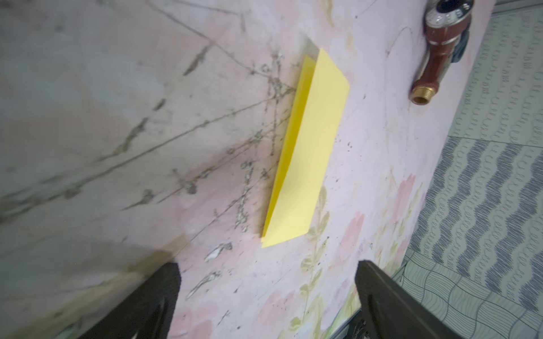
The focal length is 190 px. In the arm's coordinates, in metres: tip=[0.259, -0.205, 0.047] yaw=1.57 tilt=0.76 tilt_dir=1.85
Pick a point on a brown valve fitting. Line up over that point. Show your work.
Brown valve fitting: pixel (447, 18)
Spot straight below the gripper: (231, 238)
Offset right in the picture ≈ 0.249 m
Offset up in the picture ≈ 0.158 m
Picture right, in the arm's axes = (cos(yaw), sin(yaw)) = (cos(1.57), sin(1.57)) = (0.001, 1.000)
Picture up, in the arm's axes = (-sin(yaw), cos(yaw)) = (-1.000, 0.001)
Move = offset right * picture right + offset up * picture up = 0.249 * (0.001, 1.000) + 0.158 * (-1.000, 0.001) = (-0.158, 0.249) m
Target = tip + move = (0.259, -0.205) + (-0.158, 0.249) = (0.101, 0.044) m
Distance to move = sqrt((-0.158)^2 + 0.249^2) = 0.295 m
Lined up already (within 0.02 m)? 0.295 >= 0.02, so no
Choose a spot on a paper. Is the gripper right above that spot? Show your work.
Paper: pixel (323, 85)
Spot straight below the gripper: (231, 238)
Offset right in the picture ≈ 0.069 m
Offset up in the picture ≈ 0.087 m
Picture right, in the arm's axes = (cos(yaw), sin(yaw)) = (cos(1.57), sin(1.57)) = (0.001, 1.000)
Picture up, in the arm's axes = (-sin(yaw), cos(yaw)) = (-1.000, 0.001)
Move = offset right * picture right + offset up * picture up = 0.069 * (0.001, 1.000) + 0.087 * (-1.000, 0.001) = (-0.087, 0.069) m
Target = tip + move = (0.259, -0.205) + (-0.087, 0.069) = (0.172, -0.136) m
Distance to move = sqrt((-0.087)^2 + 0.069^2) = 0.111 m
Lined up (within 0.02 m)? 0.111 >= 0.02, so no
